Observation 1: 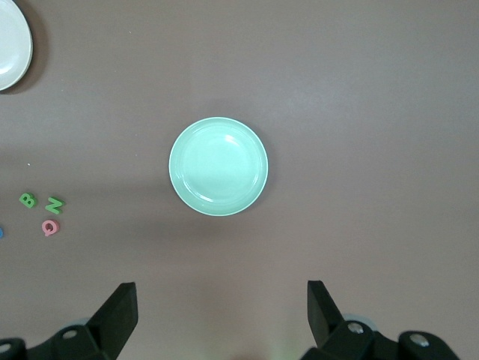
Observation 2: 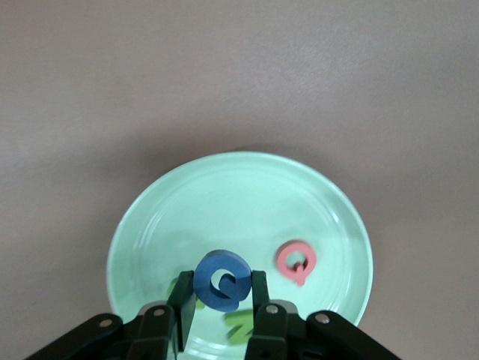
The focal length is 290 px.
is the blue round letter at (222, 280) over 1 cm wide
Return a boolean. true
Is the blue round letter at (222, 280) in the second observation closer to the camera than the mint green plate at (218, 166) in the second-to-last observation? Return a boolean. true
